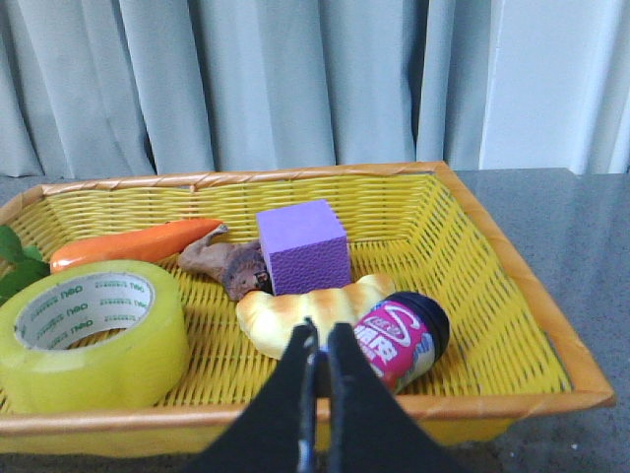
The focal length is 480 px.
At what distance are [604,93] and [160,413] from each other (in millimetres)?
586

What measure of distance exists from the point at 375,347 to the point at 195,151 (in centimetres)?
44.5

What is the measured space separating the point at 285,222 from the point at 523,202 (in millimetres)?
306

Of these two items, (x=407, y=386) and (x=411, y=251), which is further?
(x=411, y=251)

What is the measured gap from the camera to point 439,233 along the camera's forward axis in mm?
404

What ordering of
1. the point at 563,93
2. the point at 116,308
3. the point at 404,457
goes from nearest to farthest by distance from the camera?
the point at 404,457 < the point at 116,308 < the point at 563,93

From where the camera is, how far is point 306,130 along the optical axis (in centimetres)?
61.2

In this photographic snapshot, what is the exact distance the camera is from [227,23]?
571mm

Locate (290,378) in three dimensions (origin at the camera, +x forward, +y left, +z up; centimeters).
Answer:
(8.6, 0.5, -2.7)

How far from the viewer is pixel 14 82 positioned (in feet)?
2.02

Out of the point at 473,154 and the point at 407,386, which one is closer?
the point at 407,386

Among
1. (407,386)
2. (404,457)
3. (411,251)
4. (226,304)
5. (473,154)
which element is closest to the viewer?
(404,457)

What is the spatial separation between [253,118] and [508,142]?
1.075 feet

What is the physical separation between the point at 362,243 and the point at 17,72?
1.636ft

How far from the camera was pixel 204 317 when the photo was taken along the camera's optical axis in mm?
375

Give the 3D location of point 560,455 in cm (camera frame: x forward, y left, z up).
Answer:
(26.6, -13.2, -12.6)

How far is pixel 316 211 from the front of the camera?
1.275 ft

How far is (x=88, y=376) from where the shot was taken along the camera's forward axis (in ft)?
0.86

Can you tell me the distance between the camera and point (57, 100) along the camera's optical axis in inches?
23.08

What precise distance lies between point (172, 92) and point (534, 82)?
43.4 centimetres

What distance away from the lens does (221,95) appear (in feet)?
2.01

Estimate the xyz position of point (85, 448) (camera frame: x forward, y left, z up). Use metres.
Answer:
(0.257, 0.123, -0.117)

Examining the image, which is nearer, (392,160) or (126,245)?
(126,245)
